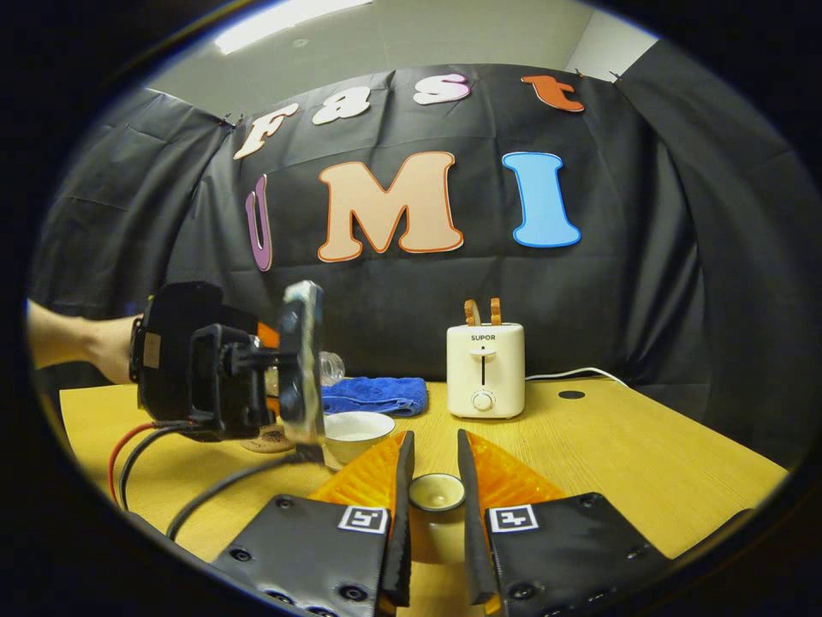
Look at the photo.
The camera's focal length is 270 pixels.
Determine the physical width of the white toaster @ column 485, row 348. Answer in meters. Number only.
0.123

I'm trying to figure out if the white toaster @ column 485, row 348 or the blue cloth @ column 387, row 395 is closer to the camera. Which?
white toaster

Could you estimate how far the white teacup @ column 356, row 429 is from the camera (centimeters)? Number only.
25.8

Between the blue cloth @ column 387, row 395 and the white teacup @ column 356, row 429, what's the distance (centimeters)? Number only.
22.1

